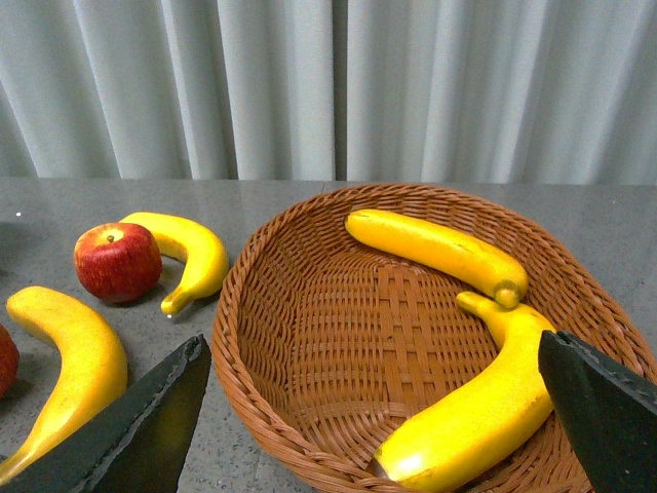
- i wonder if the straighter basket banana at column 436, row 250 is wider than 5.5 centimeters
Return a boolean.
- False
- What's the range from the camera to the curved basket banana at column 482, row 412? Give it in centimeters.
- Approximately 20.9 centimeters.
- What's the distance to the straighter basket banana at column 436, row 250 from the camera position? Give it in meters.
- Approximately 0.366 meters.
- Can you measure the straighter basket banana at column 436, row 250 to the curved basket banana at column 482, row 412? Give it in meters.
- Approximately 0.179 meters.
